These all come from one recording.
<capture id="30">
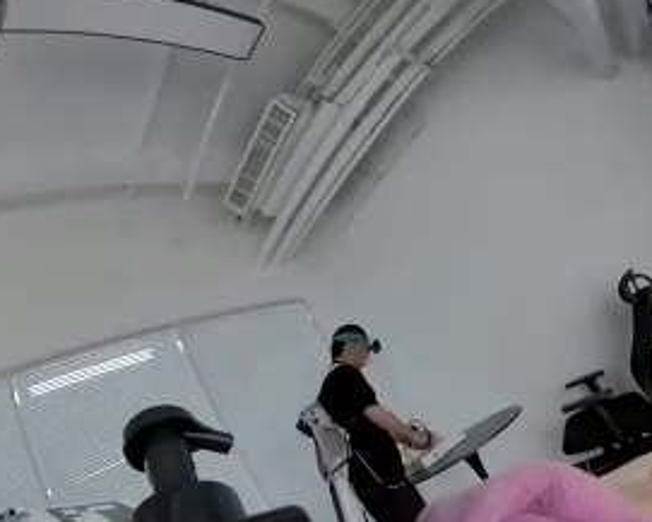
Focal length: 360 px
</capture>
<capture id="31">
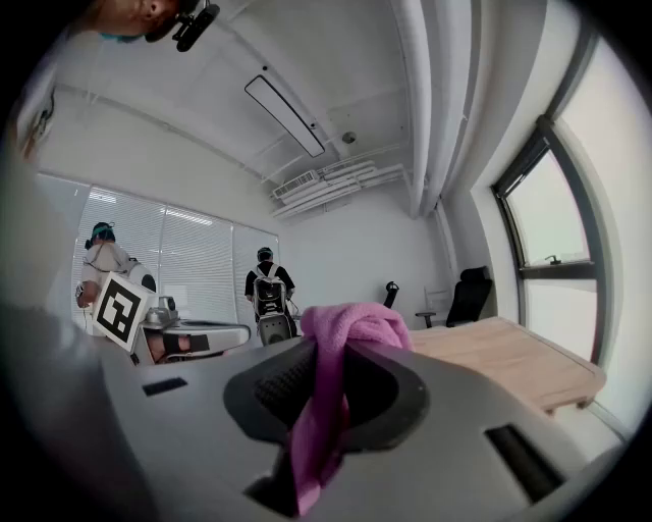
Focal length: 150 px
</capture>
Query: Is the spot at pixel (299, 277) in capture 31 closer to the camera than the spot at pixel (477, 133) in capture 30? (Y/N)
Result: N
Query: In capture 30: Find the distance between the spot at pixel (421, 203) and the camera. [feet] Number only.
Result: 8.5
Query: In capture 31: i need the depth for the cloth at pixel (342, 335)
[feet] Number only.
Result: 0.3
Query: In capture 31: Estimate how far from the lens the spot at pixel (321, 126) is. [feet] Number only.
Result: 5.8
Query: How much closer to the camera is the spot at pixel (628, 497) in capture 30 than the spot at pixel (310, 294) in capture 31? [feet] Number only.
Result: 9.0
